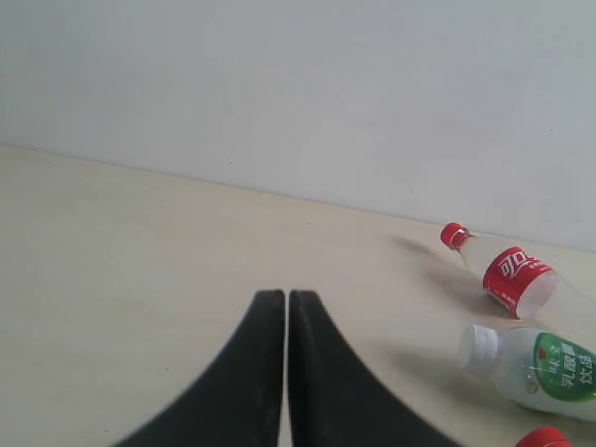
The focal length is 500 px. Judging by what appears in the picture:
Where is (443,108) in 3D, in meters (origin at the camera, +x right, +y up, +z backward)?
(0.187, 0.148, -0.648)

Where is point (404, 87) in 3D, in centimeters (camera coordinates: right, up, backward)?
(13.4, 17.1, -63.1)

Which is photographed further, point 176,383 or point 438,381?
point 438,381

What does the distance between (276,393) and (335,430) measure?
0.052 feet

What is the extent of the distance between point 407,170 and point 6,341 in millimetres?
507

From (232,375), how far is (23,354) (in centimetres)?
35.4

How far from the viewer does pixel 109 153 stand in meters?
0.66

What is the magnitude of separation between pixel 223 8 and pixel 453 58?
11.15 inches

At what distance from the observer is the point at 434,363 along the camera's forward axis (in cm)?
46.4

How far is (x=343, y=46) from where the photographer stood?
0.60 metres

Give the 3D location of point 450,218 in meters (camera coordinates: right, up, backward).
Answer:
(0.219, 0.008, -0.736)

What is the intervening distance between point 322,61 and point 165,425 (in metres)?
0.59

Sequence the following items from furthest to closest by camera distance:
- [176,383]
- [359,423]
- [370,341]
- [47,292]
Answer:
[370,341] > [47,292] > [176,383] > [359,423]

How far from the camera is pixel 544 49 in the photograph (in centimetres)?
61.5

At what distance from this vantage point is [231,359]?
0.09 m

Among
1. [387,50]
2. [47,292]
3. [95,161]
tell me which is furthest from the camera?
[95,161]

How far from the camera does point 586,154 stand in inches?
27.23

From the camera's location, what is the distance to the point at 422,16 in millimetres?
587

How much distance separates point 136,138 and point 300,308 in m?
0.60

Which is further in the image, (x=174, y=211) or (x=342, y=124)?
(x=342, y=124)

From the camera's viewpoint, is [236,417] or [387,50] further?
[387,50]

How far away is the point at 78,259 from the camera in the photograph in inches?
18.98

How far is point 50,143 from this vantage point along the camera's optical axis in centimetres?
65.1
